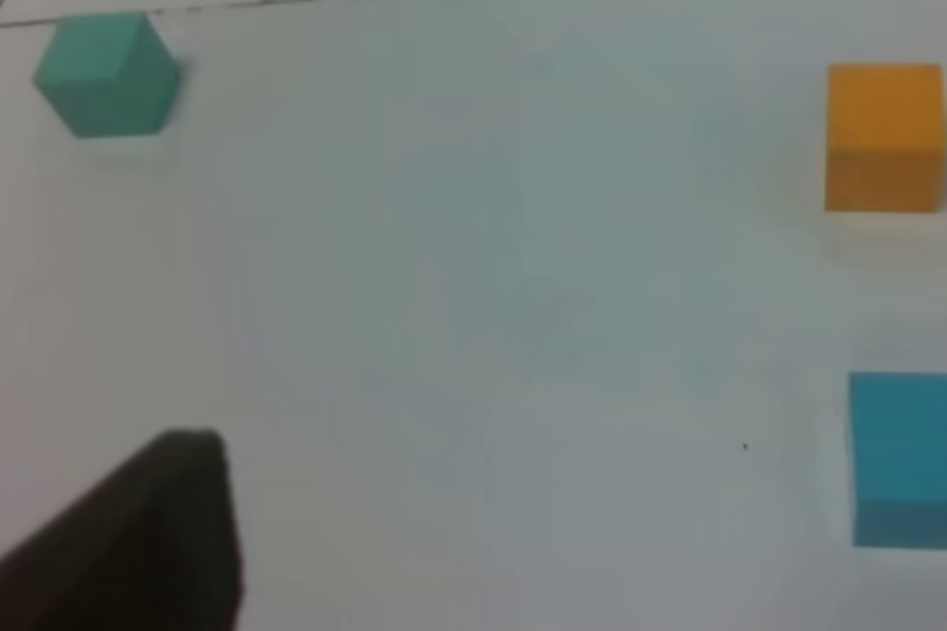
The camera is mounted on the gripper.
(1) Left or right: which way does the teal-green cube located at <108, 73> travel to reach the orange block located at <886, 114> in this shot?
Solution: right
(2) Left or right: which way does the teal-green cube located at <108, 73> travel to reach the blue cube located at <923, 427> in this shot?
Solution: right
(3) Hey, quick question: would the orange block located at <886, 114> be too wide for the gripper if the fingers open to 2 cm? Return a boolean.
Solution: true
